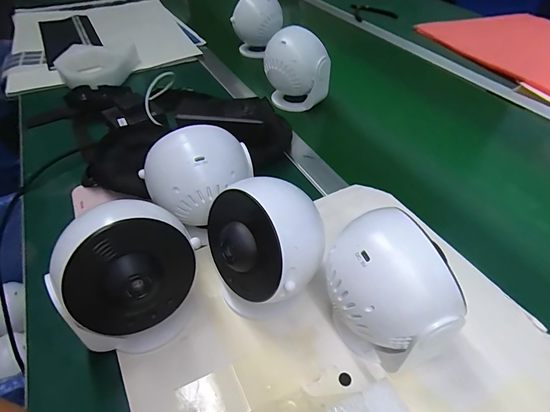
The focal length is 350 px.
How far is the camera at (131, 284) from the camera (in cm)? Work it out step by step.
Endpoints: (43, 277), (194, 277)
Real span ≈ 12.6 cm
Span in the image = 194 - 43 = 151 px
Depth = focal length × real span / span in the image = 350 × 12.6 / 151 = 29.2 cm
